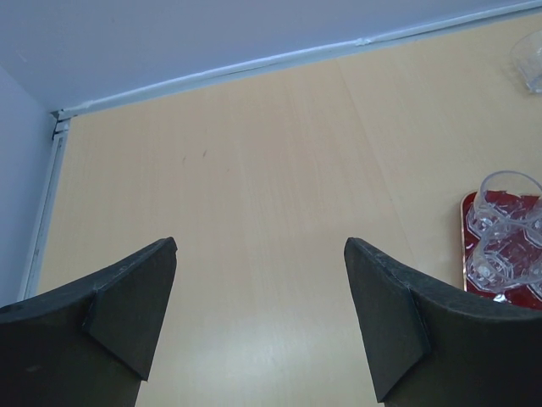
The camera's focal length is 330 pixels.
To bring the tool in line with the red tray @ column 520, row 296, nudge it right.
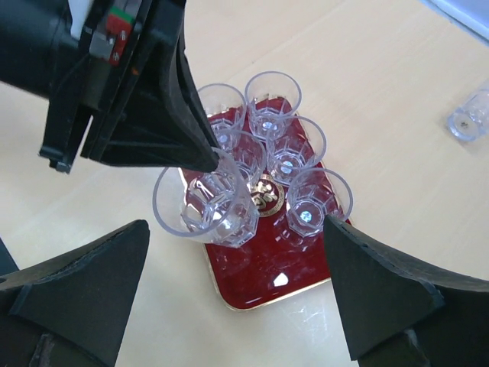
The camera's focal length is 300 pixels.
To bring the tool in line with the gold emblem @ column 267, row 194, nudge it right.
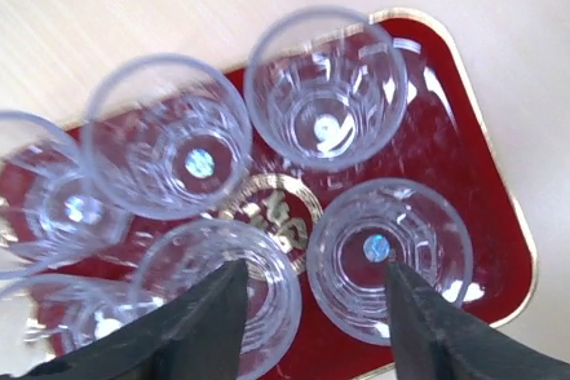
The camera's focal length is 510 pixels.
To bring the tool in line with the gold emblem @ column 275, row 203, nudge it left.
